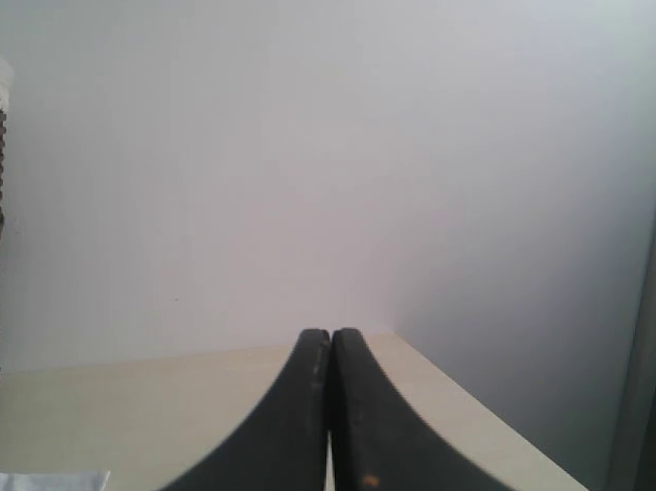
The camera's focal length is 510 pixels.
### Where along the depth axis is pixel (188, 391), counting from the camera (centimetres)?
62.2 cm.

### Estimate the real-world distance between pixel (635, 438) and pixel (72, 294). Measure in centimetres.
101.8 cm.

### Along the viewing direction, how far away is pixel (72, 294) (centimetres)?
64.2 cm.

### Compared with pixel (325, 57), is pixel (640, 438) closer to the camera? (Y/N)
N.

